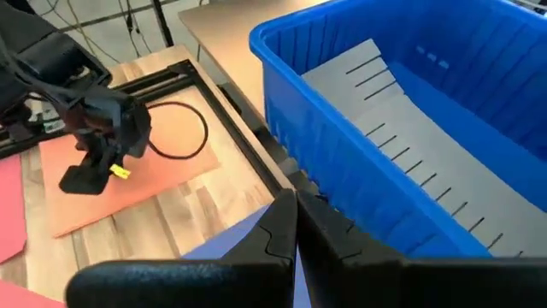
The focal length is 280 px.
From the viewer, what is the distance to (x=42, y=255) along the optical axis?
455mm

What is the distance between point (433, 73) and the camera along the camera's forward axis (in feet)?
1.964

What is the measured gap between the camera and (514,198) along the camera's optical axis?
44.5 centimetres

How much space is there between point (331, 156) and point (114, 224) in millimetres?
394

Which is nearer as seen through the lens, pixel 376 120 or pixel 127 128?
pixel 127 128

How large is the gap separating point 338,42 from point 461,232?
0.399 m

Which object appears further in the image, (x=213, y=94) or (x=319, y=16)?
(x=213, y=94)

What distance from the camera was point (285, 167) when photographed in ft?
1.800

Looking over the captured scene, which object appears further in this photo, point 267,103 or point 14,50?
point 267,103

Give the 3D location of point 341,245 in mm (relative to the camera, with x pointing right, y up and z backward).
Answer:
(15, -21, -64)

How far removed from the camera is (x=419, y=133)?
1.689 feet

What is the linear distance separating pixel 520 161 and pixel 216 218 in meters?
0.549

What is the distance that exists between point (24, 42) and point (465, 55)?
0.689 metres

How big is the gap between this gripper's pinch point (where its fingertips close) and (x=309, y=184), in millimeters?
416

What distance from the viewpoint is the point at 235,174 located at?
1.805 ft

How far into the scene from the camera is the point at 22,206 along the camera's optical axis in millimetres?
505

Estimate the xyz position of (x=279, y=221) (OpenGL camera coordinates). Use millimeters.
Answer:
(1, -18, -76)

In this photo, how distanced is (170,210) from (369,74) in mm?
461

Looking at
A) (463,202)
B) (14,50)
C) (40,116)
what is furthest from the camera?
(40,116)

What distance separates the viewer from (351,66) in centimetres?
54.6

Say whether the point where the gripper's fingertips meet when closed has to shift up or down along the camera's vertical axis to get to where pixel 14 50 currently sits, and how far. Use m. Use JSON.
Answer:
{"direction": "up", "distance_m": 0.136}

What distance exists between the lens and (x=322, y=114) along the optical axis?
12.93 inches

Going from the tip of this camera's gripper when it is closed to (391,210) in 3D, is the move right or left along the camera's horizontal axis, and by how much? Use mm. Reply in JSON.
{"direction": "right", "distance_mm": 120}

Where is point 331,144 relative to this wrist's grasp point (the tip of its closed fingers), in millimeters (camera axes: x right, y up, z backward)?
(63, 32, -253)

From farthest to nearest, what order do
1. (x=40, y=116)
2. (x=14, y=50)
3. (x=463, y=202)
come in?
(x=40, y=116)
(x=463, y=202)
(x=14, y=50)

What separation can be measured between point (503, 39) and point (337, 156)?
0.372 m

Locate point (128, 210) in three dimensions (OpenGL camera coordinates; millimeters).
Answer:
(-264, -100, -504)
